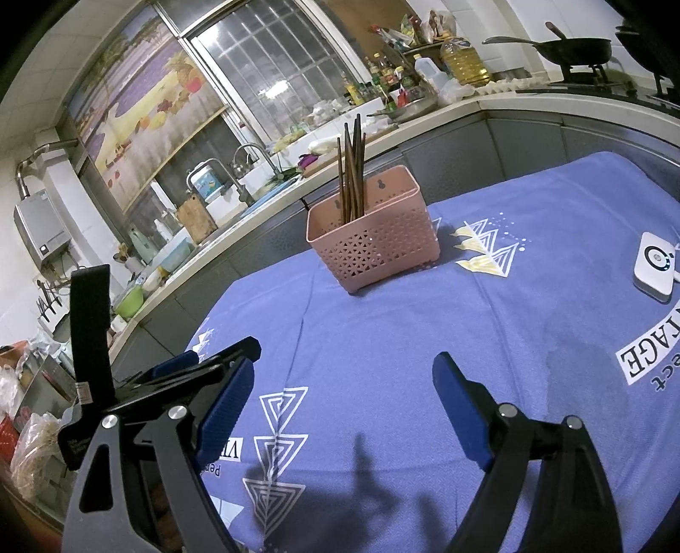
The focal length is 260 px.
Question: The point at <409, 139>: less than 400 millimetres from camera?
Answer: No.

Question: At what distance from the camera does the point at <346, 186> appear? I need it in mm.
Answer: 370 millimetres.

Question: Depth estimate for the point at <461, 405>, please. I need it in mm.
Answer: 85 millimetres.

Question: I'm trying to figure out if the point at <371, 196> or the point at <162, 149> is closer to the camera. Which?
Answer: The point at <371, 196>.

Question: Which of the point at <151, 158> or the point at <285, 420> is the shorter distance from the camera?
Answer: The point at <285, 420>.

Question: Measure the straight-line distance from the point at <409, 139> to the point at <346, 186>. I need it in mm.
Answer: 576 millimetres.

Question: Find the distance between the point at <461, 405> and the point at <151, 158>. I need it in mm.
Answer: 1863 millimetres.

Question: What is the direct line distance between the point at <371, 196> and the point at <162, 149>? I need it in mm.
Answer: 1558 millimetres.

